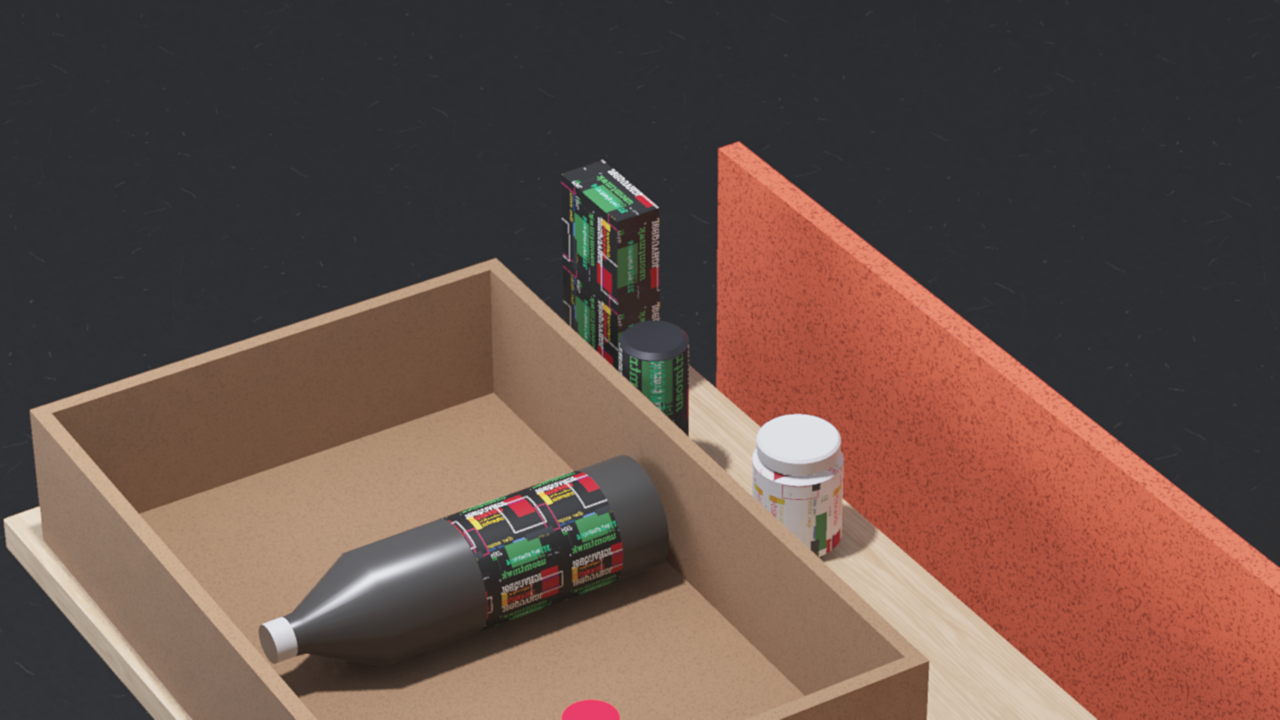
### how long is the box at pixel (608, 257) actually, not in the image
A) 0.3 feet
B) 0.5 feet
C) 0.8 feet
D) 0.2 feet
B) 0.5 feet

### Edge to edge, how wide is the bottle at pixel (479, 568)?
0.3 feet

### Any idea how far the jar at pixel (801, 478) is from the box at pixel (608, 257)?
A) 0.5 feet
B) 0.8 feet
B) 0.8 feet

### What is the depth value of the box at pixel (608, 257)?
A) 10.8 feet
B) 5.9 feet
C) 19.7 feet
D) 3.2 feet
A) 10.8 feet

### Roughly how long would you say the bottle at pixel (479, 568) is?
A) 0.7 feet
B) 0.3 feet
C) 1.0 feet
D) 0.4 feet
C) 1.0 feet

